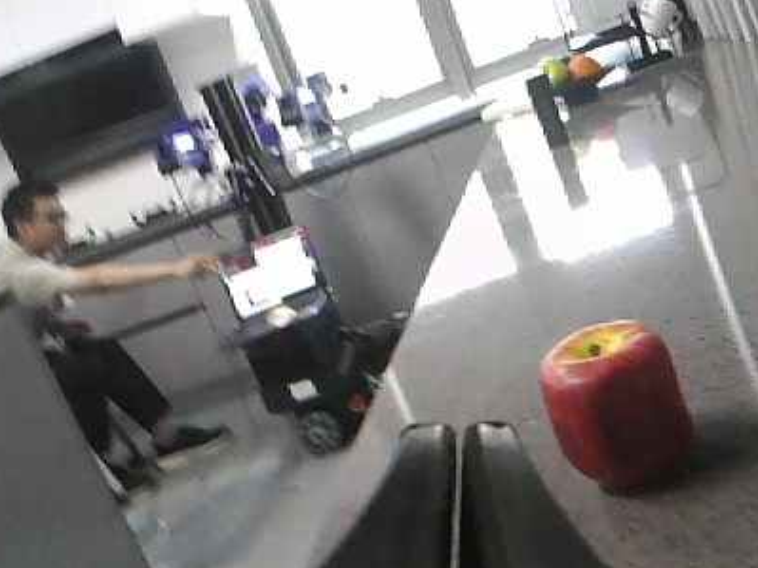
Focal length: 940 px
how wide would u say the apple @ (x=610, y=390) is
6 centimetres

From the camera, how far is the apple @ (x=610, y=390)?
40 centimetres

